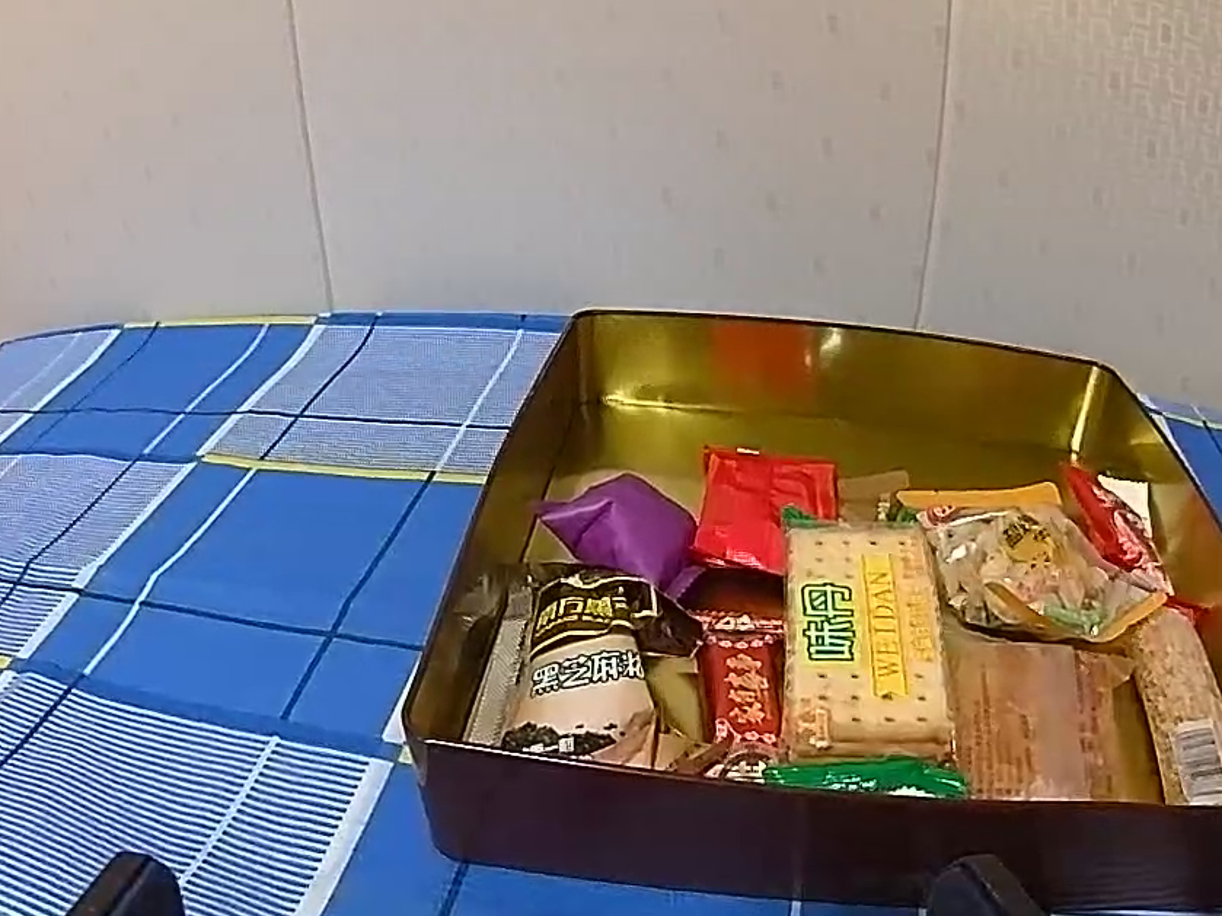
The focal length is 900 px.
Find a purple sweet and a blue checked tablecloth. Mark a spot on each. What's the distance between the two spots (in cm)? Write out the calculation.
Purple sweet: pixel (621, 520), depth ≈ 32.5 cm
Blue checked tablecloth: pixel (125, 629), depth ≈ 33.7 cm
Gap across the image ≈ 20.3 cm
Depth gap = 33.7 − 32.5 = 1.2 cm
Distance = √(gap across the image² + depth gap²) = √(20.3² + 1.2²) = 20.3 cm
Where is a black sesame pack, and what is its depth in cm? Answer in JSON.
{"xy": [584, 666], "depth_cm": 26.4}
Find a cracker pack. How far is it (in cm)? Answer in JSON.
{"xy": [861, 644], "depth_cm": 26.1}
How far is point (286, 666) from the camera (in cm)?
31.8
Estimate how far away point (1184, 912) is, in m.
0.21
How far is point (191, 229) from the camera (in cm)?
56.8
